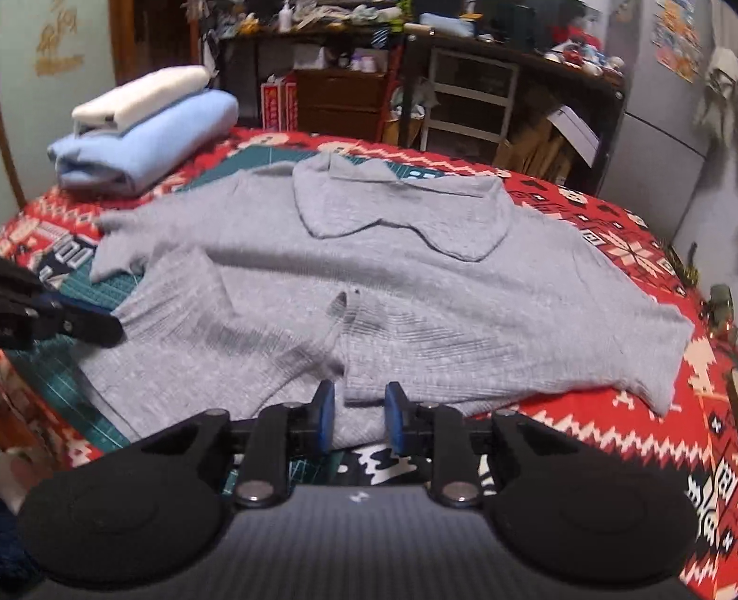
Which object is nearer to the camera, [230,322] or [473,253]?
[230,322]

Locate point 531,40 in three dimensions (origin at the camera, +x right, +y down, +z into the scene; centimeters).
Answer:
(70.0, -110.1, 106.0)

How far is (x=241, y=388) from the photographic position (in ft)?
0.61

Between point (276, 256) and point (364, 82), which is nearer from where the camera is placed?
point (276, 256)

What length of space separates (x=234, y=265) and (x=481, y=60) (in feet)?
5.90

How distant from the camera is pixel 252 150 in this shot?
19.04 inches

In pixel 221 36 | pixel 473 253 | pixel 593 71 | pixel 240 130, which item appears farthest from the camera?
pixel 221 36

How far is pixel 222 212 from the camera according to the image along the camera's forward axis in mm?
330

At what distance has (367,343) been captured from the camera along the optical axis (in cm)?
20.6

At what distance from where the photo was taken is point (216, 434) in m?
0.07

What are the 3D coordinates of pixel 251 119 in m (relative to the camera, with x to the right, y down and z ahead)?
(-0.838, -1.304, 2.174)

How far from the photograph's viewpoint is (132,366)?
0.18m

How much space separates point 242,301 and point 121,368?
9.9 cm

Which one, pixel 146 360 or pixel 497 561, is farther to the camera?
pixel 146 360

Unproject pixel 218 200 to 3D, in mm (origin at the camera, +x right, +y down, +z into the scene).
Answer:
(-164, -109, 347)

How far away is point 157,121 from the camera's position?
1.287 ft

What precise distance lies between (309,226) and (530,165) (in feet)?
5.01

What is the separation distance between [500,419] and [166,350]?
0.20 m

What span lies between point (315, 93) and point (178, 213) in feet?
5.36

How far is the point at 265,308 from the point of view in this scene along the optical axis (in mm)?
234

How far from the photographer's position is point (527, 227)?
0.34 metres

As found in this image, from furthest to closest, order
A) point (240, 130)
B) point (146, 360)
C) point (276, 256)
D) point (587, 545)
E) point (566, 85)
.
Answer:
1. point (566, 85)
2. point (240, 130)
3. point (276, 256)
4. point (146, 360)
5. point (587, 545)

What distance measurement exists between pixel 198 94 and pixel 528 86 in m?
1.63
